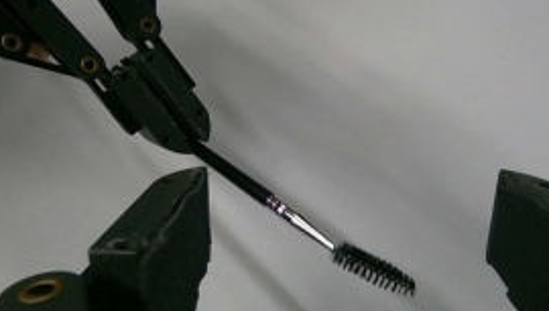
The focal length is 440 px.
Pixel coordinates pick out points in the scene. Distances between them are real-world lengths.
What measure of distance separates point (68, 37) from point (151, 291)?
4.29 inches

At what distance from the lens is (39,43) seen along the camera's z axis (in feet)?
0.496

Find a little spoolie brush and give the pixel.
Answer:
[303,228]

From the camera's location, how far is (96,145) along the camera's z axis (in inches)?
9.52

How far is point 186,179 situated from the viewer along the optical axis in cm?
9.1

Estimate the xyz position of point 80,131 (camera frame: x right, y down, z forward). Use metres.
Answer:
(-0.106, -0.013, 0.251)

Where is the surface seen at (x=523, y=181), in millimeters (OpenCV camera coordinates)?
(52, 5, 88)

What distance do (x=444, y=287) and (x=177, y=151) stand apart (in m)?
0.113

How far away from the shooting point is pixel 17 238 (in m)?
0.216

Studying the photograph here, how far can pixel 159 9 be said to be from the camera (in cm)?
30.6

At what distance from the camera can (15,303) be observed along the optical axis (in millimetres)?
65

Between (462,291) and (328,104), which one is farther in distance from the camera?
(328,104)

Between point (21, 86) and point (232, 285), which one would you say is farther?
point (21, 86)

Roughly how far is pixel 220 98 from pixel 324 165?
0.244 ft

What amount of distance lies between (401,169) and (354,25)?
10.4 cm

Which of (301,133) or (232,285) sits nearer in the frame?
(232,285)

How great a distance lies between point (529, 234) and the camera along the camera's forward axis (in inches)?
3.19

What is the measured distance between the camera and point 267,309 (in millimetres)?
170
